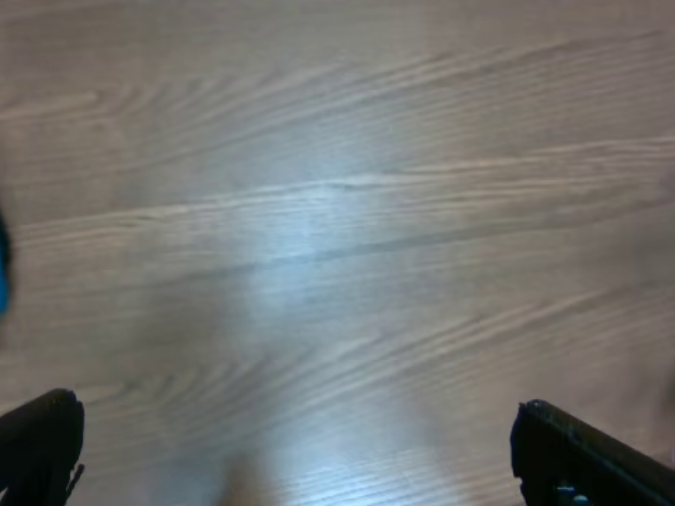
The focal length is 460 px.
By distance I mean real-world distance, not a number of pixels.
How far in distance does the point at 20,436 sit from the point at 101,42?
473 mm

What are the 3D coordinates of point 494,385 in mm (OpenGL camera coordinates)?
(163, -139, -490)

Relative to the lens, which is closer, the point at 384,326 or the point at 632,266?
the point at 384,326

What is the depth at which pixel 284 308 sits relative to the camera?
0.452 m

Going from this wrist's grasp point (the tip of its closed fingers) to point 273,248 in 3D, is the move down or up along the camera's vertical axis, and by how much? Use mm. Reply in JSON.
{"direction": "up", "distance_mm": 39}

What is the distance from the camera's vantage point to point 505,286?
50.0 centimetres

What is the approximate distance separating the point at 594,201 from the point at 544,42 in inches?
7.37

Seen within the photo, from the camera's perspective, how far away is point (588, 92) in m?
0.538

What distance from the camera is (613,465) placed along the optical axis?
70 mm

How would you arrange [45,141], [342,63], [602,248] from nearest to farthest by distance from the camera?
[45,141] < [342,63] < [602,248]

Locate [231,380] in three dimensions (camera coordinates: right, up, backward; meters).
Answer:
(-0.104, -0.124, -0.437)

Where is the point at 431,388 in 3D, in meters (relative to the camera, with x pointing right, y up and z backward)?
(0.095, -0.139, -0.476)

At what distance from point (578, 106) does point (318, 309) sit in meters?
0.373

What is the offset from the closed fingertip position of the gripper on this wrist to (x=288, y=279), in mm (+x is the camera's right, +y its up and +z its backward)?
(-41, 8, -360)

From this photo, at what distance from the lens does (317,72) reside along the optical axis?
18.76 inches

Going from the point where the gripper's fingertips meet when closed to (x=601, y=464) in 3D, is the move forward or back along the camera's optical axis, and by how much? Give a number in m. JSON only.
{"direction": "back", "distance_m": 0.023}

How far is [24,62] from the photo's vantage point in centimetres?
41.9

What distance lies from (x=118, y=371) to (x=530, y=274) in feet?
1.421

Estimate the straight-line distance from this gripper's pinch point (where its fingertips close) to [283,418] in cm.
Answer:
37.5

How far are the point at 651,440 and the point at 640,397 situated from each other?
0.048 meters

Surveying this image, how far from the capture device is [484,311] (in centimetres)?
49.4

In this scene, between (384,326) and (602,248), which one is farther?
(602,248)

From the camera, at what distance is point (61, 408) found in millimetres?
83

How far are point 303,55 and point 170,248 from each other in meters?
0.241

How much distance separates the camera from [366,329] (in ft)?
1.532

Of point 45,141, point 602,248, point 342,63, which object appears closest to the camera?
point 45,141

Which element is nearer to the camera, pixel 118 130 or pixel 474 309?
pixel 118 130
